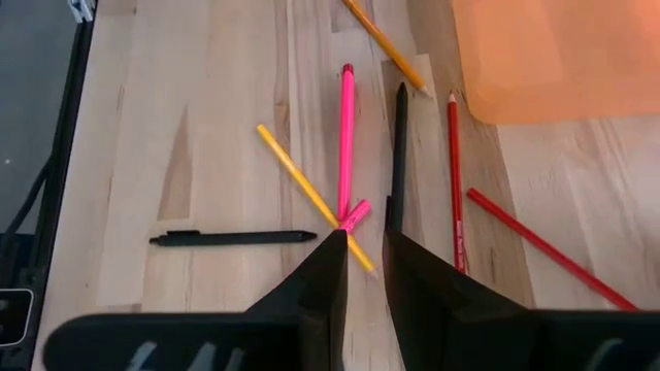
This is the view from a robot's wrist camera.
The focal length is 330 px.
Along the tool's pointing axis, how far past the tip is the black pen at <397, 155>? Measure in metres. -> 0.177 m
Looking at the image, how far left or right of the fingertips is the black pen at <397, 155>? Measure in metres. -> right 0.041 m
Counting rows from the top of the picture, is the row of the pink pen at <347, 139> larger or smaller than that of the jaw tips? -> smaller
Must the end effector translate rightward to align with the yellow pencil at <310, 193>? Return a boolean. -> false
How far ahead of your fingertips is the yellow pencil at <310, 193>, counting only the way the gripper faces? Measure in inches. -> 6.5 in
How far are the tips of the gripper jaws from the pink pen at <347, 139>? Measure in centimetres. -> 18.7 cm
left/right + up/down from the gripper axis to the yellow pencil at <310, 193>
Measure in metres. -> left 0.032 m and down 0.050 m
